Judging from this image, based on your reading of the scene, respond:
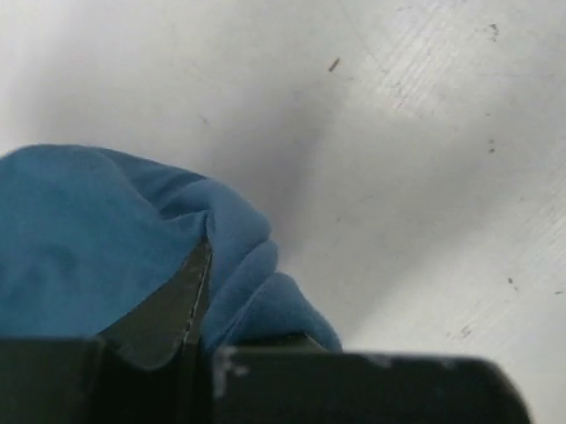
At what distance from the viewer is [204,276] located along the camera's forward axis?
0.361 ft

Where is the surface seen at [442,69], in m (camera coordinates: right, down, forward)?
(0.115, -0.104, 0.370)

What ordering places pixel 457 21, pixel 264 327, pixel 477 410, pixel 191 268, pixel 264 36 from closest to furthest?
pixel 477 410 < pixel 264 327 < pixel 191 268 < pixel 457 21 < pixel 264 36

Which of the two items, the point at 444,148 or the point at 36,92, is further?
the point at 36,92

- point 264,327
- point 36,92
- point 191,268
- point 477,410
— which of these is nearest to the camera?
point 477,410

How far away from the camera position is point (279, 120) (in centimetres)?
41.9

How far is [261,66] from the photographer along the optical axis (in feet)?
1.36

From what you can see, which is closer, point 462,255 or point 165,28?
point 462,255

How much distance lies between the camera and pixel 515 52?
1.157 ft

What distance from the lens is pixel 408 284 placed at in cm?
41.3

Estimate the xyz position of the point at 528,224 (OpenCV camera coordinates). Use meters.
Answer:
(0.175, 0.009, 0.374)

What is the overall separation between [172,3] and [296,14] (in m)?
0.12

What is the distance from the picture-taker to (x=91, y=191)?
24.4cm

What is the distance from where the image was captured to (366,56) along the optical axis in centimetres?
38.5

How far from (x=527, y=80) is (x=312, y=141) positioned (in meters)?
0.16

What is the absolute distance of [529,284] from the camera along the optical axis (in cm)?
38.3

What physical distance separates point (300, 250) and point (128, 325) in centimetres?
35.7

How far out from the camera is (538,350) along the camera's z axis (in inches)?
15.39

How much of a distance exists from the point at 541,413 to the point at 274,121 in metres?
0.31

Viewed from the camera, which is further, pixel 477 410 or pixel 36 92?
pixel 36 92

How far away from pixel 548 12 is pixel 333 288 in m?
0.26

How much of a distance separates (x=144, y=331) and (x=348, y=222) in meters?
0.35

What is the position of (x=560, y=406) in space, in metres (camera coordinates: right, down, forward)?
(0.206, 0.145, 0.395)
